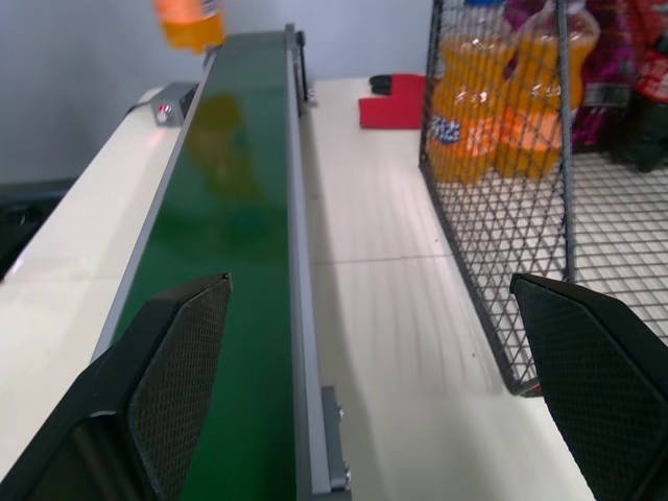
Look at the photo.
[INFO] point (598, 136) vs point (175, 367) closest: point (175, 367)
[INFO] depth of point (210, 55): 19.6 inches
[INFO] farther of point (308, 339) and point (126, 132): point (126, 132)
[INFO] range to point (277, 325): 7.0 inches
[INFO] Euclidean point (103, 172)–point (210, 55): 7.4 inches
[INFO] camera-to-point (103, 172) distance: 18.0 inches
